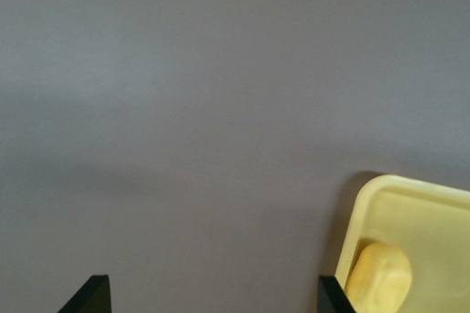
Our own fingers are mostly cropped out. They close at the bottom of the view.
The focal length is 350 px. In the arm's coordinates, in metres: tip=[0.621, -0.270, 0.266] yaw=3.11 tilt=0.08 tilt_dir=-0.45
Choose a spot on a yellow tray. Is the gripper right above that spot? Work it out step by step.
Yellow tray: at (461, 238)
Going straight down, the gripper lands at: (245, 202)
Error right in the picture ≈ 0.264 m
Error up in the picture ≈ -0.047 m
Picture right, in the arm's axes = (cos(yaw), sin(yaw)) = (cos(3.11), sin(3.11)) = (-1.000, 0.032)
Picture up, in the arm's axes = (-sin(yaw), cos(yaw)) = (-0.032, -1.000)
Move = error right · picture right + error up · picture up = 0.264 · (-1.000, 0.032) + (-0.047) · (-0.032, -1.000) = (-0.262, 0.055) m
Goal = tip + move = (0.621, -0.270) + (-0.262, 0.055) = (0.359, -0.215) m
Distance to move = √((-0.262)² + 0.055²) = 0.268 m
Lined up (within 0.02 m)? 0.268 ≥ 0.02, so no
